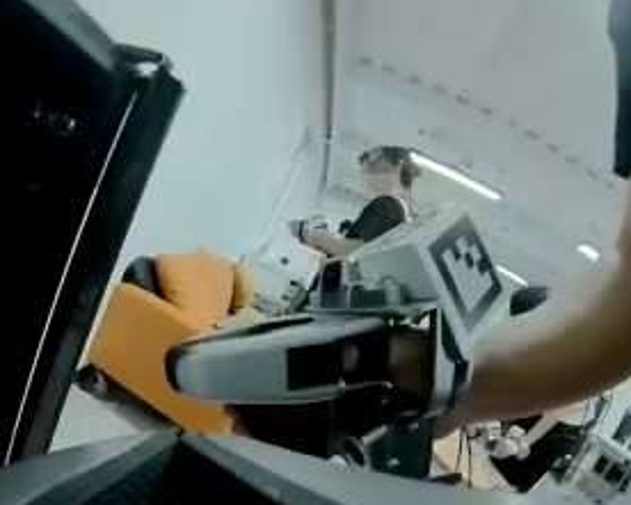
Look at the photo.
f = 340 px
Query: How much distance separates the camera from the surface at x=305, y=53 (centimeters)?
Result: 237.7 centimeters
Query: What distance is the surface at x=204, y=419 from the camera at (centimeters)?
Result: 124.7 centimeters
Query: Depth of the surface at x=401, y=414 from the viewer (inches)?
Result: 7.0 inches
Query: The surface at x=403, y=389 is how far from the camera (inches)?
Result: 6.7 inches
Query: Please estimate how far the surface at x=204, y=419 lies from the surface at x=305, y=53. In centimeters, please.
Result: 240.3 centimeters
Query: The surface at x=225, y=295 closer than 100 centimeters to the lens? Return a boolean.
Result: false
